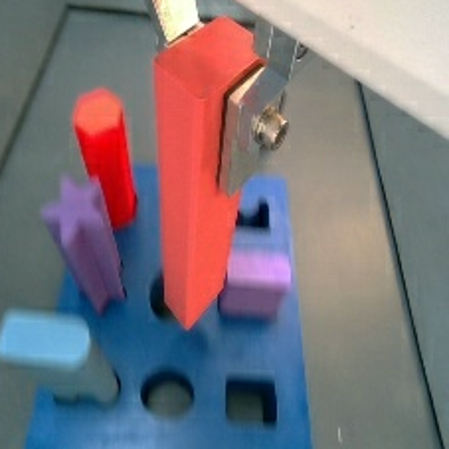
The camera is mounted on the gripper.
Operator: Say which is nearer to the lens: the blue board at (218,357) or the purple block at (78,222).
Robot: the purple block
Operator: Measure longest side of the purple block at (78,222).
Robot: 4.1 inches
